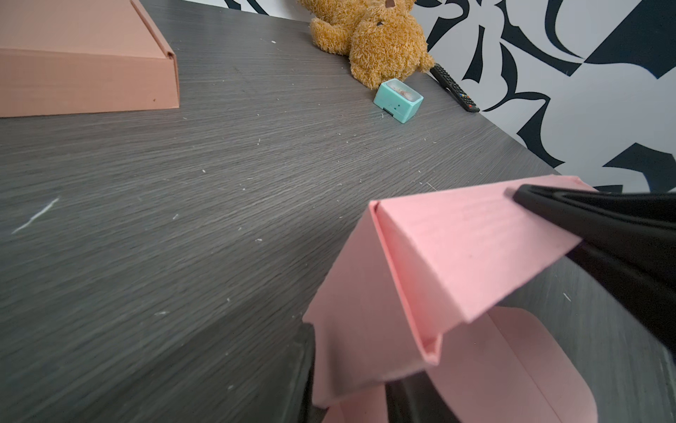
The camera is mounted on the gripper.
Is the orange box near column 88, row 57 to the gripper's left or to its right?
A) left
B) right
A)
Is the teddy bear near column 371, row 31 to the gripper's left or to its right?
A) left
B) right
B)
In the direction the gripper is pointing, how far off is the teddy bear near column 371, row 31?
A) 0.043 metres
B) 0.389 metres
C) 0.089 metres
D) 0.186 metres
B)
Along the approach axis only, how far from the fingertips to the orange box near column 88, row 57?
A) 0.262 metres
B) 0.179 metres
C) 0.122 metres
C)
In the tool frame, where vertically is the teddy bear near column 371, row 31 compared with the gripper's line of pointing?
A) 0.145 metres down
B) 0.145 metres up
B)
